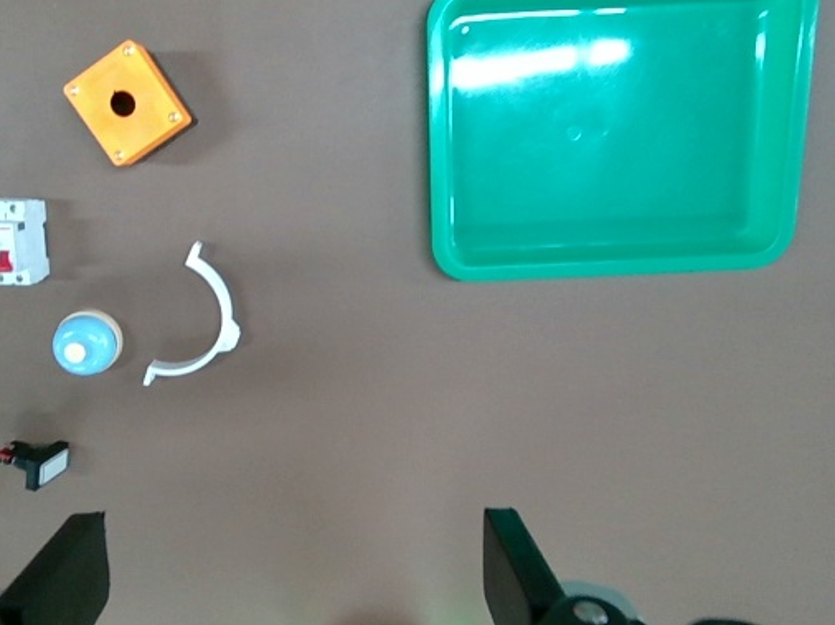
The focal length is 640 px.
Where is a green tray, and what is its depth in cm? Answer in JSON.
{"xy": [617, 112], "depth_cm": 58.5}
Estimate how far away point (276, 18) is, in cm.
57.4
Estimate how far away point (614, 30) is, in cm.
56.9
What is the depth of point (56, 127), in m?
0.599
